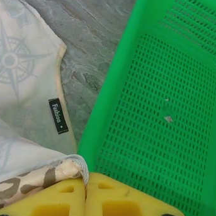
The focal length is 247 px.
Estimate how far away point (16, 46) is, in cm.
36.7
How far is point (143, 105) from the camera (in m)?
0.387
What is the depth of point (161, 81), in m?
0.418
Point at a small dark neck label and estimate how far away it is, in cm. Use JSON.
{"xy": [58, 115], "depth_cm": 34.7}
